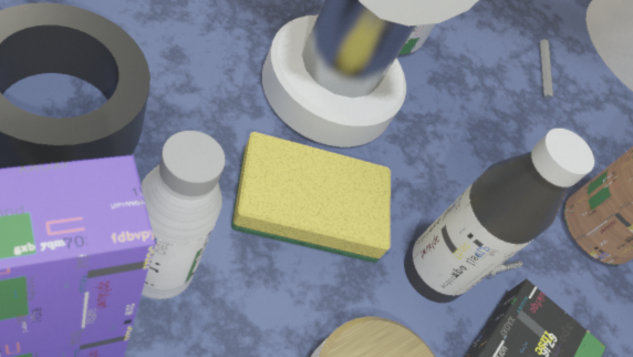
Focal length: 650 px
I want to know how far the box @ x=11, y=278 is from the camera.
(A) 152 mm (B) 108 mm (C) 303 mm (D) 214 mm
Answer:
D
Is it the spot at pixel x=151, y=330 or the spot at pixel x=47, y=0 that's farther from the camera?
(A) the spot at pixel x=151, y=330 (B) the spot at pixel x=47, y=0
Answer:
B
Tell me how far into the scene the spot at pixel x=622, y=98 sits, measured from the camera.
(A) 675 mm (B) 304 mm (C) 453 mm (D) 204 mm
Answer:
A
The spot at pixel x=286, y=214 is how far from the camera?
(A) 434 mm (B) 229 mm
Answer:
A
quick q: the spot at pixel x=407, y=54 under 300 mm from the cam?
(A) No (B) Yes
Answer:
A
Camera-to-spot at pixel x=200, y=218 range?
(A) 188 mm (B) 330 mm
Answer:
B
